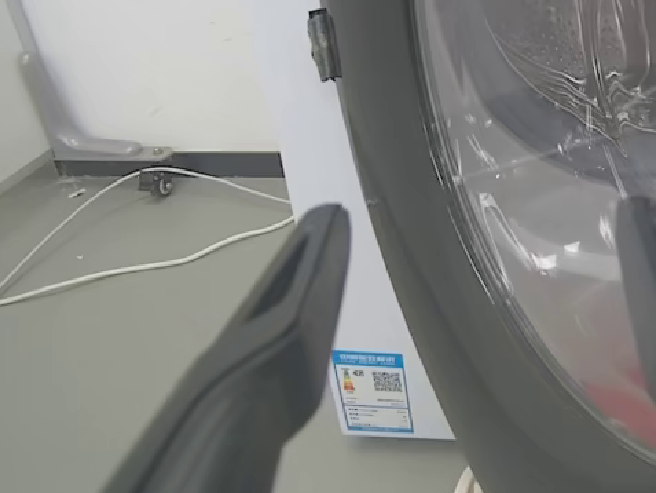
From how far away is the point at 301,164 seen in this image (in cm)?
54.9

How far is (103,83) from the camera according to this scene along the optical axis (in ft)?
4.261

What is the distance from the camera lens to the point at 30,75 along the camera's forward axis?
1296 millimetres

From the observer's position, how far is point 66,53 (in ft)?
4.217

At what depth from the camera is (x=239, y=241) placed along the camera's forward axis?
114.8 cm

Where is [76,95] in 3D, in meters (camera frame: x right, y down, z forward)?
(-0.438, -0.273, 1.331)

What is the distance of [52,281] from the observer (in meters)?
1.146

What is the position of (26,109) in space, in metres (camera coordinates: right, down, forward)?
(-0.509, -0.242, 1.315)

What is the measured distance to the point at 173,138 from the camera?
4.331ft

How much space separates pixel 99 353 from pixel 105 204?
0.412 meters

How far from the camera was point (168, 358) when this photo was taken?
0.943 meters

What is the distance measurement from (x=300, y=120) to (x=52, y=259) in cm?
79.2

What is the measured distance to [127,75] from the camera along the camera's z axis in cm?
127.3

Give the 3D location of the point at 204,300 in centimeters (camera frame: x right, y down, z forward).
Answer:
(-16.6, 7.3, 103.3)
